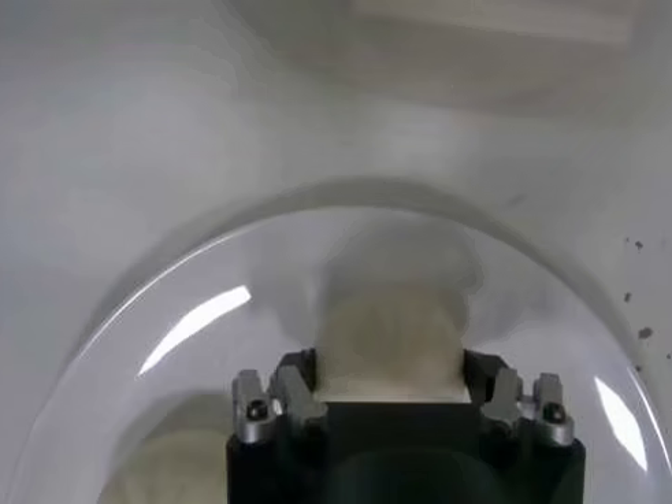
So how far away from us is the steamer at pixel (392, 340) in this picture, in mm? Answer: 226 millimeters.
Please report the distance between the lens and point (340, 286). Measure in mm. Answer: 237 millimeters.
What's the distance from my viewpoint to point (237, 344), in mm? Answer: 237 millimeters.
